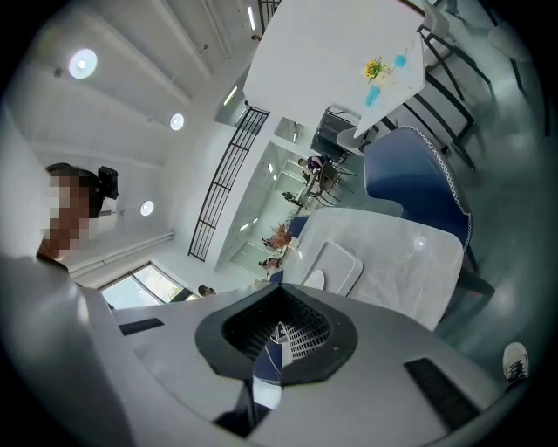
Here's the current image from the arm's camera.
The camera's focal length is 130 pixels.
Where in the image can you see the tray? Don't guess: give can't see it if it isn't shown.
column 345, row 265
